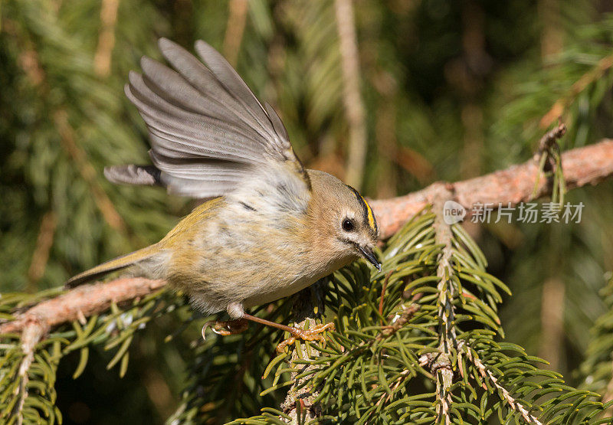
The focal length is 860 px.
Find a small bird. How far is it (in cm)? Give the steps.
Position in the image: (241, 192)
Edge pixels: (145, 57), (319, 337)
Size in pixels = √((319 - 145)² + (337 - 57)²) = 330 px
True size ≈ 8.8 cm
Distance = focal length · true size / size in pixels = 860 · 8.8 / 330 = 22.9 cm
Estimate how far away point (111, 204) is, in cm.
27.1
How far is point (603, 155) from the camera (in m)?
0.248
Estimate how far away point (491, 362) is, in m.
0.189
